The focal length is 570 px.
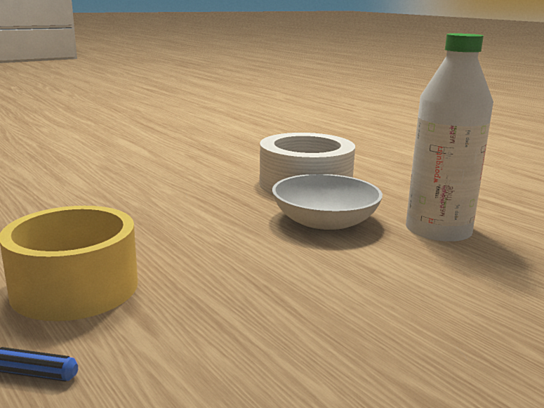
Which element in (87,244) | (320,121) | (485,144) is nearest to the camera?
(87,244)

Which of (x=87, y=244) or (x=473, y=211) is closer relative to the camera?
(x=87, y=244)

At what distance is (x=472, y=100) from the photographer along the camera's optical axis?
472mm

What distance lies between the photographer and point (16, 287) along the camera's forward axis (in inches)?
14.91

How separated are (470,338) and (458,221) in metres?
0.161

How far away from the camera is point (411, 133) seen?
903mm

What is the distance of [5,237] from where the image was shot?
1.274 ft

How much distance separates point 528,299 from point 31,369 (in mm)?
341

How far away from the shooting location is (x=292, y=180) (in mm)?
580

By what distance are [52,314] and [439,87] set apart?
0.352m

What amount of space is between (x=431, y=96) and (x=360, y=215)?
0.119 metres

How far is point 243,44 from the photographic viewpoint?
2.272m

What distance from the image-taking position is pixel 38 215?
42.6 centimetres

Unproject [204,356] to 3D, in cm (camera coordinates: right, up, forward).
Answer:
(-4.1, -9.3, 34.7)

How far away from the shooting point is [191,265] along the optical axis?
46.0 cm

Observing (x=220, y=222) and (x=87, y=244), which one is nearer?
(x=87, y=244)

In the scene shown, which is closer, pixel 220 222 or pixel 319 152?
pixel 220 222

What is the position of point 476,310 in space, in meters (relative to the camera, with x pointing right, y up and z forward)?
(0.146, -0.076, 0.405)

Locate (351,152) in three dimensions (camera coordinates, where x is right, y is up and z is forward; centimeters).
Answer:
(8.6, 5.6, 61.6)

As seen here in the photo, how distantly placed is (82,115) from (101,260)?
0.664 meters

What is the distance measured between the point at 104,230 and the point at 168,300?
0.083 metres

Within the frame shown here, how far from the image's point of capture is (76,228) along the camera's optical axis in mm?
445

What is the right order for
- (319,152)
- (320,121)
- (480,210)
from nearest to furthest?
(480,210) → (319,152) → (320,121)
